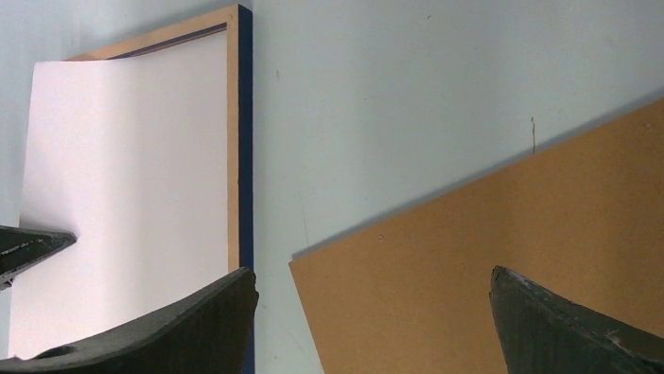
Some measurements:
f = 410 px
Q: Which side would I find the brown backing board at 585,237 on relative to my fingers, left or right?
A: Confirmed: right.
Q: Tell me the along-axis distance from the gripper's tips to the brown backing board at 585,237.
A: Close to 8.2cm.
